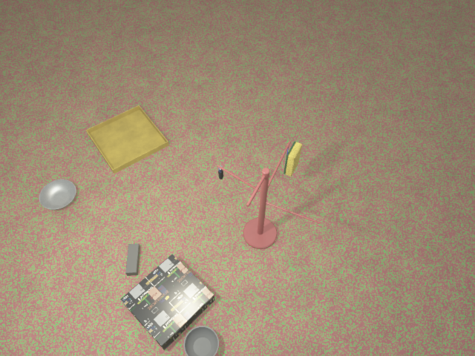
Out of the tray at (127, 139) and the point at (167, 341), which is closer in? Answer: the point at (167, 341)
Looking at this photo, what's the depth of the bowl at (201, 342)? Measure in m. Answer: approximately 1.14 metres
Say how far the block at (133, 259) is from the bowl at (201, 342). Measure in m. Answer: approximately 0.32 metres
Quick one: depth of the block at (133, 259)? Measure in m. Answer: approximately 1.26 metres
